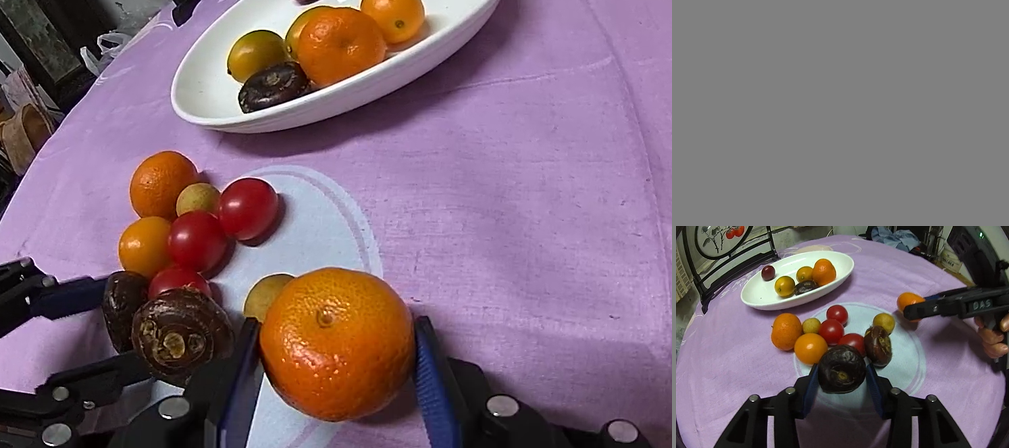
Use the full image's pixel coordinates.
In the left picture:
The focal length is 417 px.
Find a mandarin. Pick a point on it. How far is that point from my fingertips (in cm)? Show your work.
Where the fingertips would meet: pixel (344, 337), depth ≈ 12.9 cm
Mandarin: pixel (336, 344), depth ≈ 10.2 cm
Forward = object depth - fingertip depth = 10.2 - 12.9 = -2.7 cm
Right of the fingertips ≈ -0.2 cm
Down from the fingertips ≈ -0.6 cm
Distance = √(forward² + right² + down²) = √((-2.7)² + (-0.2)² + (-0.6)²) = 2.8 cm
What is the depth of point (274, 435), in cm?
13.8
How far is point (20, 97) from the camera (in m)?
1.505
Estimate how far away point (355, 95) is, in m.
0.187
